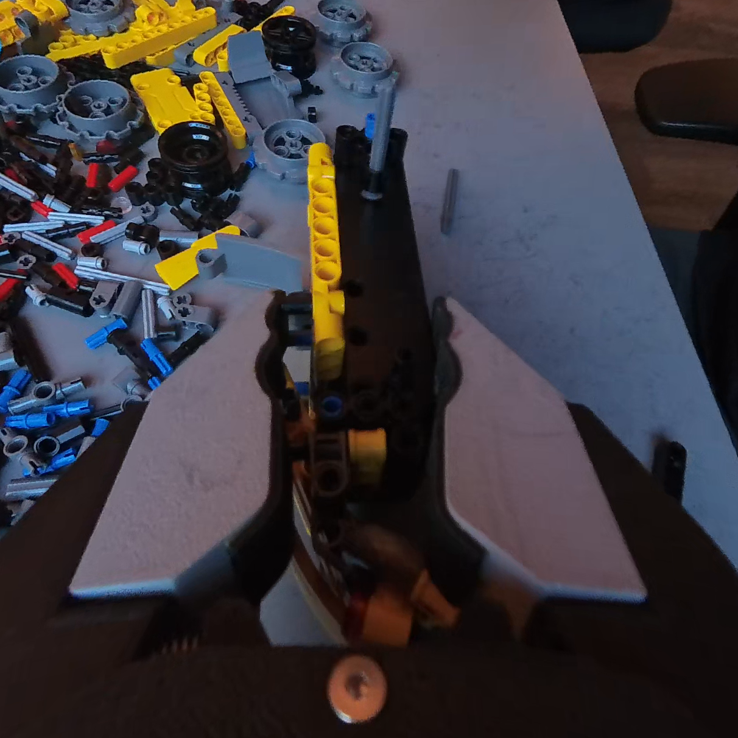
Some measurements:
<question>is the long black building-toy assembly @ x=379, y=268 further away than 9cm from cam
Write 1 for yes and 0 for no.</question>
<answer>1</answer>
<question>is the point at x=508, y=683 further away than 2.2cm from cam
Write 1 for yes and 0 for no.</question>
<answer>1</answer>
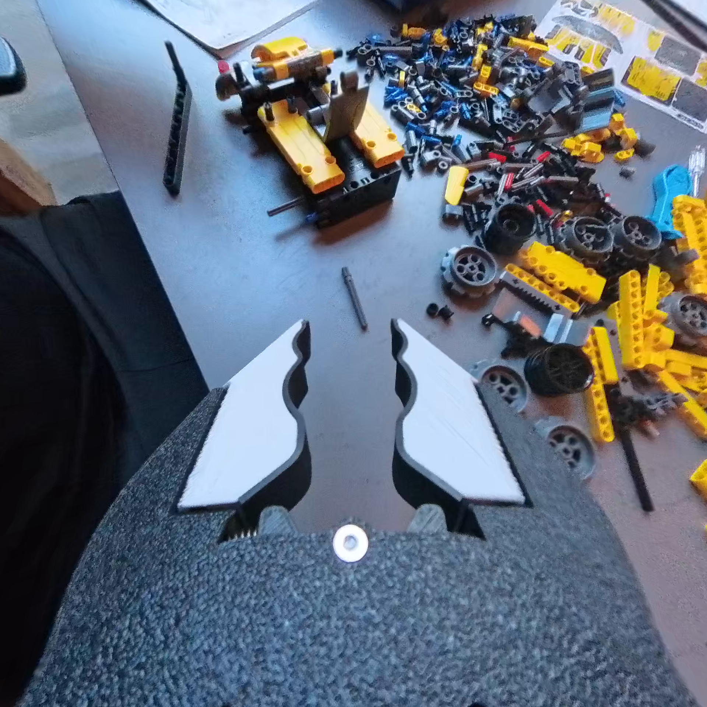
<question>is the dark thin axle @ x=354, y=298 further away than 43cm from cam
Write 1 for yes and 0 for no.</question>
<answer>0</answer>
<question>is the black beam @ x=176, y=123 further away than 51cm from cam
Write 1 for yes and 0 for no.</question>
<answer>0</answer>
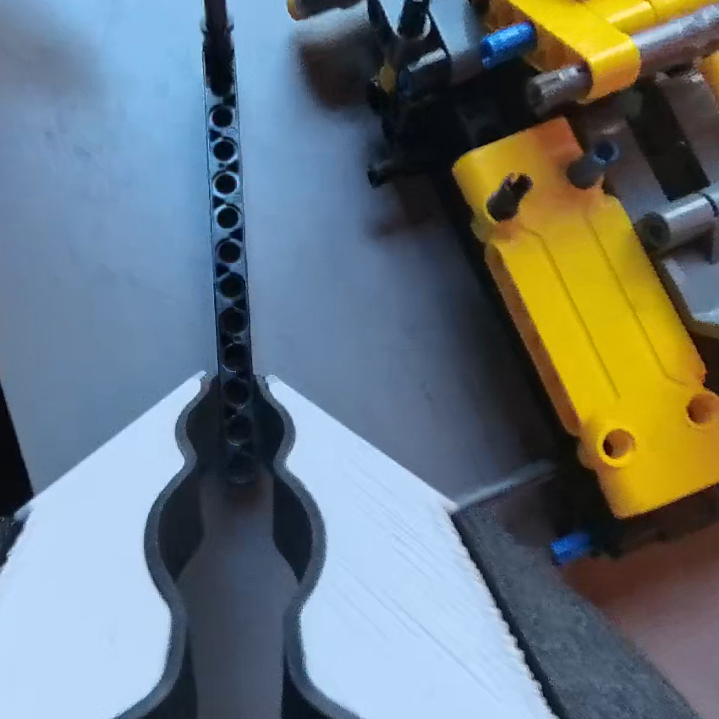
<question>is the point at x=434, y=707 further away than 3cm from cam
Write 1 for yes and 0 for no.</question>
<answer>1</answer>
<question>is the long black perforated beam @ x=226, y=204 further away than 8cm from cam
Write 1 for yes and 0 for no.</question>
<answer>1</answer>
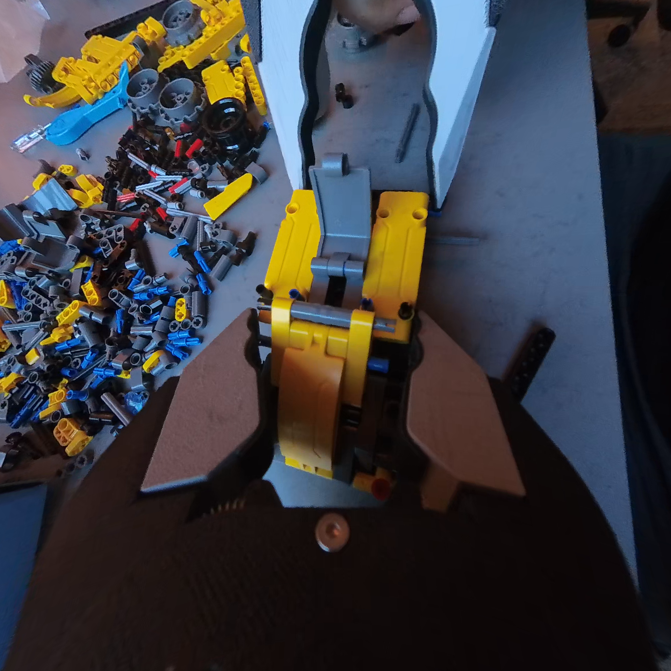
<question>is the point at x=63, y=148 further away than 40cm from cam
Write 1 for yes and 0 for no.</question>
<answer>0</answer>
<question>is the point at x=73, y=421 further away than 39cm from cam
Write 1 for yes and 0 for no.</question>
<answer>0</answer>
